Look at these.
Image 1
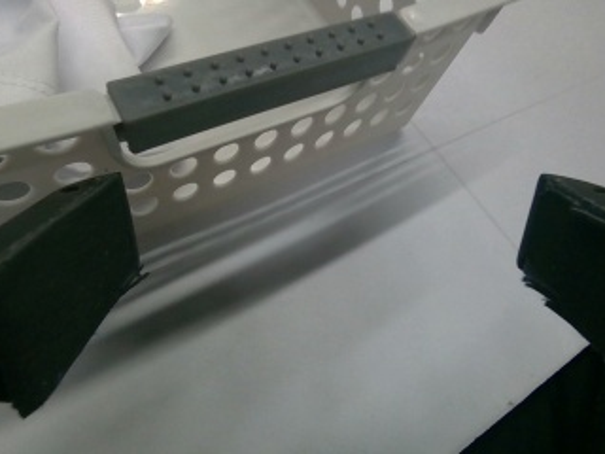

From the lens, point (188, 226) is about 16 cm away.
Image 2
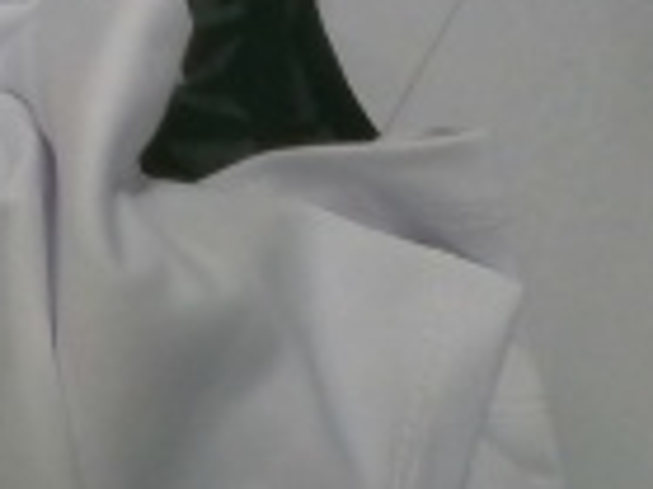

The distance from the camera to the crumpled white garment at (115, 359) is 13 cm.
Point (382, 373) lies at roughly 16 cm from the camera.
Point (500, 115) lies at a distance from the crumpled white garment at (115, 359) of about 14 cm.
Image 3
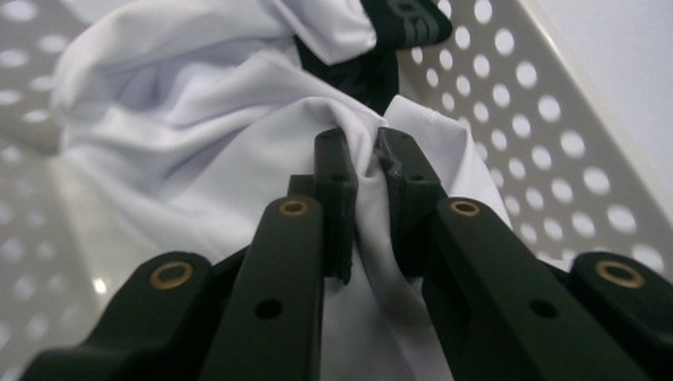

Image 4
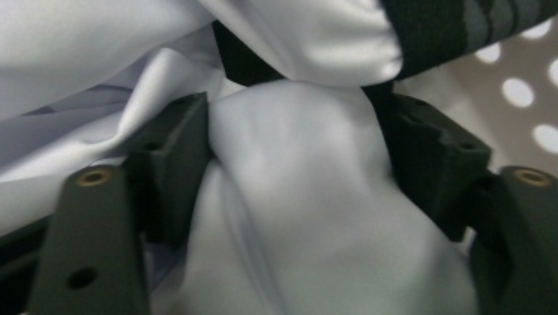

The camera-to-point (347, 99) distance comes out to 9 cm.
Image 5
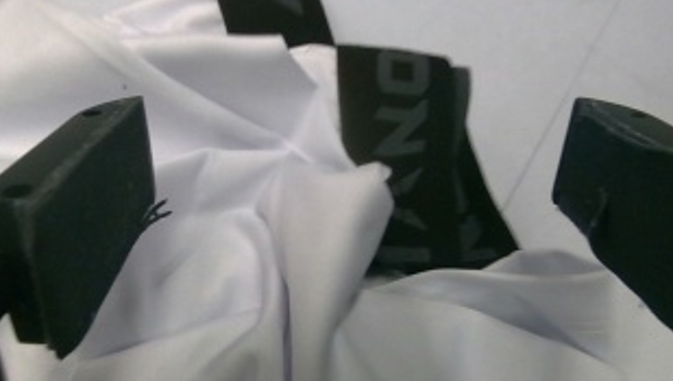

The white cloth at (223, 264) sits 11 cm from the camera.
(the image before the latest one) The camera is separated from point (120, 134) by 8 cm.
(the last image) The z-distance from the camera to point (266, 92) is 12 cm.
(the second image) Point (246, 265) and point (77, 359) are 3 cm apart.
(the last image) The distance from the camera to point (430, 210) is 13 cm.
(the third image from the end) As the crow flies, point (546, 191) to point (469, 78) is 6 cm.
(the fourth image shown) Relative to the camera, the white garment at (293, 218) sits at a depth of 8 cm.
